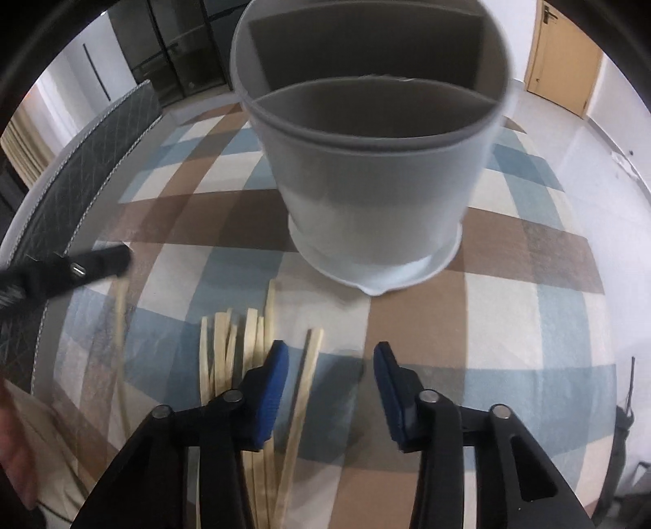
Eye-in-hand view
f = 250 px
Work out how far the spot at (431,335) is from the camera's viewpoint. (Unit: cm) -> Around 13.5 cm.
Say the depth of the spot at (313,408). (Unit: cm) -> Estimated at 12.4 cm.
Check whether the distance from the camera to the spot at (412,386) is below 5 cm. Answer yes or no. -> no
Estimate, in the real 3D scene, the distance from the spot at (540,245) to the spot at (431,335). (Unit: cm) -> Roughly 13.2 cm in a straight line.
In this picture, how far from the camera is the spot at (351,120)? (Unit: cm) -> Its depth is about 7.3 cm.
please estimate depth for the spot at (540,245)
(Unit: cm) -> That's 15.3 cm.
